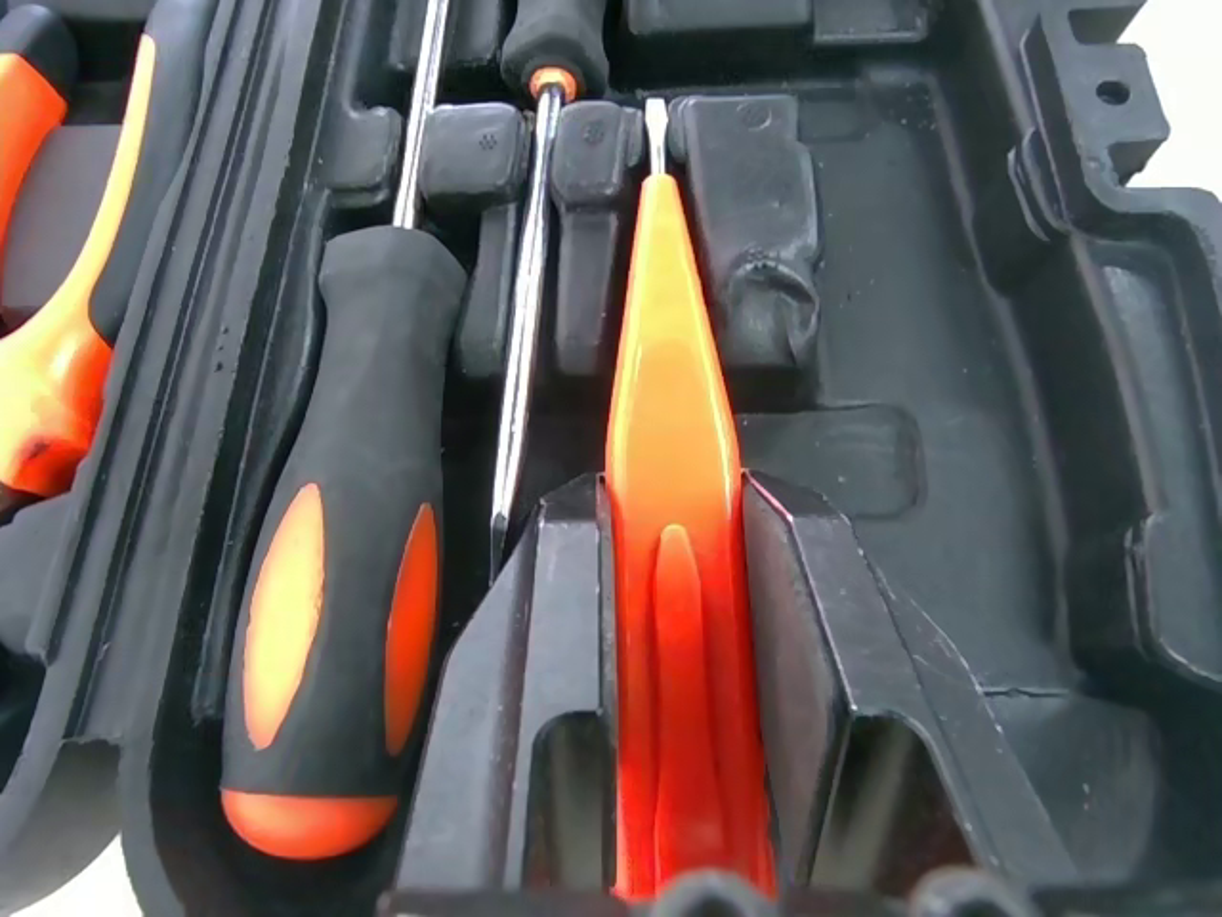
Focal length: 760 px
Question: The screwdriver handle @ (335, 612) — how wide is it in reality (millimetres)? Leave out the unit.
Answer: 23

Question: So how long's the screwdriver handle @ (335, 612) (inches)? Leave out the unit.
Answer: 3.5

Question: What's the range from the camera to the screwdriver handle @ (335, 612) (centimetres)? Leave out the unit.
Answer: 9.4

